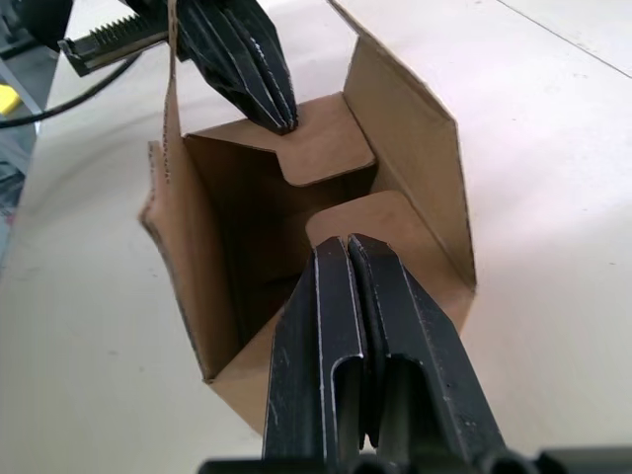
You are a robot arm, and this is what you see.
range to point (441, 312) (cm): 6.9
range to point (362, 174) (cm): 14.8
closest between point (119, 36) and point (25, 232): point (119, 36)
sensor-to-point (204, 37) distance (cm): 14.5
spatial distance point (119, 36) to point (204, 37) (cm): 4.1
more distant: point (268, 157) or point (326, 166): point (268, 157)
